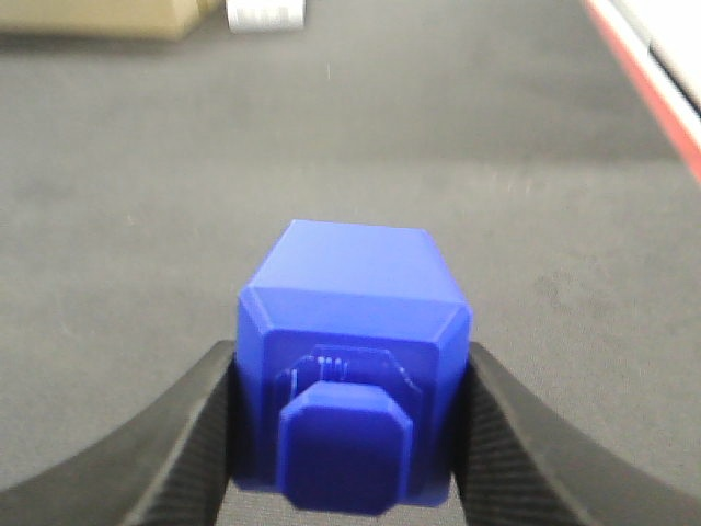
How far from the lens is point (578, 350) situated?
429mm

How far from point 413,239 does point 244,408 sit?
0.078m

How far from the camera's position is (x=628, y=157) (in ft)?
2.110

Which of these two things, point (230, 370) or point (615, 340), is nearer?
point (230, 370)

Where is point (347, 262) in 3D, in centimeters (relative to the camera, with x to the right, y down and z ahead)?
(-0.1, 0.4, 13.4)

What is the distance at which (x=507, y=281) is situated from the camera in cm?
49.1

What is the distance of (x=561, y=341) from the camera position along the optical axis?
17.19 inches

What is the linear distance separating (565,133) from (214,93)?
0.497 meters

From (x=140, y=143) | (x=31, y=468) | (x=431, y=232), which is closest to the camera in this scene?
(x=31, y=468)

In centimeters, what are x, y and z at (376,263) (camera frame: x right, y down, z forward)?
(0.6, 0.5, 13.3)

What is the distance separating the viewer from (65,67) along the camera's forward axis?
2.937 ft

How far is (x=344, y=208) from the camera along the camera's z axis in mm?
583

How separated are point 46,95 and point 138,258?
449mm

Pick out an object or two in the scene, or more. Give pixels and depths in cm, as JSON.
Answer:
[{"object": "blue bin", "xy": [351, 319], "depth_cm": 10.2}]

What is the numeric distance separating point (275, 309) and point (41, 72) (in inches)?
37.95

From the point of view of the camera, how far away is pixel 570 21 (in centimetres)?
99.8

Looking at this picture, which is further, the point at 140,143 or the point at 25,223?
the point at 140,143

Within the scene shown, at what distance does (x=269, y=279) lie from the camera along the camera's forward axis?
11.5cm
